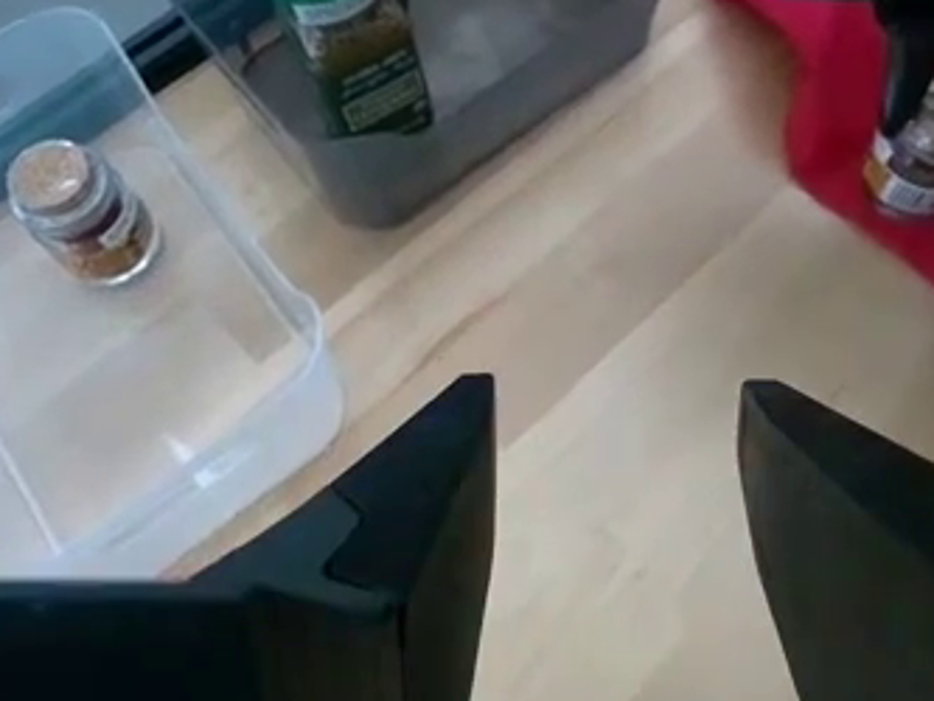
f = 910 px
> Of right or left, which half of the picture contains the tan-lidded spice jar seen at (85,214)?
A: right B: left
B: left
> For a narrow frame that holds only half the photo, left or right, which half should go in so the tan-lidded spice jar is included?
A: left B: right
A: left
